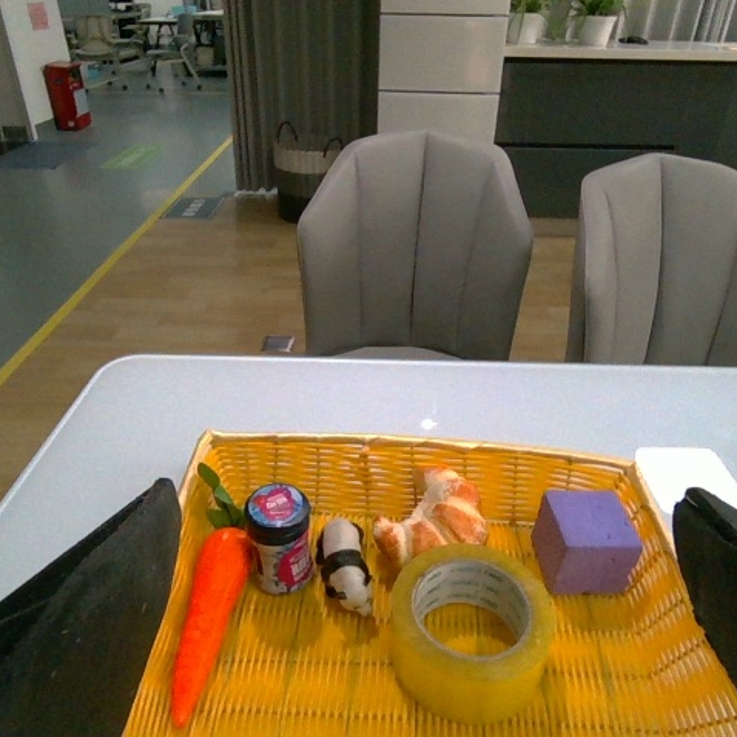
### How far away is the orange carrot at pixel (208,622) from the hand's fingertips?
About 14.7 inches from the orange carrot at pixel (208,622).

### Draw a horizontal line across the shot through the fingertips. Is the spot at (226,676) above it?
No.

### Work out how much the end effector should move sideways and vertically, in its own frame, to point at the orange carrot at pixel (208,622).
To center the orange carrot at pixel (208,622) on the tool axis, the gripper moves 4.6 inches to the left and 11.4 inches down.

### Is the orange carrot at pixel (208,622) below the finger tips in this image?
Yes.

